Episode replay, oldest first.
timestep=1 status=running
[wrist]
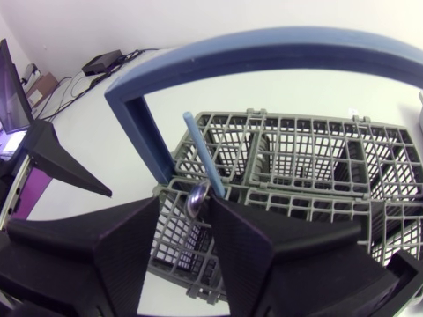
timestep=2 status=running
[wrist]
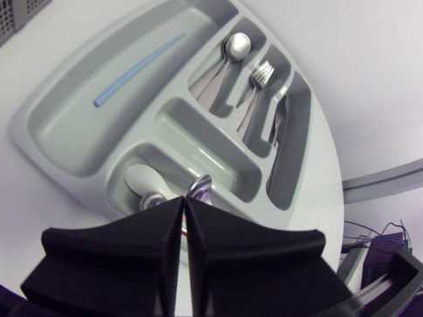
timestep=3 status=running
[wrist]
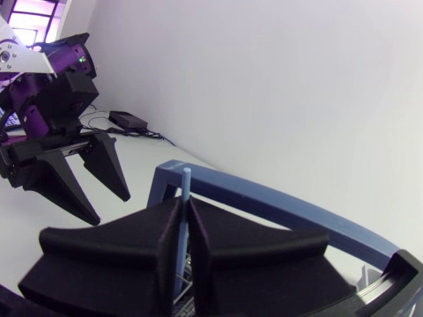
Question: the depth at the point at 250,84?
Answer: I'd estimate 0.690 m.

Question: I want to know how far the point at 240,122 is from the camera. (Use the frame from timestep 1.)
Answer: Looks like 0.175 m.

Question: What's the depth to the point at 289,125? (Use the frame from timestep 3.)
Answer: The camera is 0.625 m from the point at 289,125.

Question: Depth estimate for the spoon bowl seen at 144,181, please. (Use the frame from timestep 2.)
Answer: Its depth is about 0.170 m.

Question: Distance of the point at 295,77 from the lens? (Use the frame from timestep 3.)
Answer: Roughly 0.591 m.

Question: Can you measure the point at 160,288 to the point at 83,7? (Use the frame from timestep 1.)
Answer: My estimate is 1.124 m.

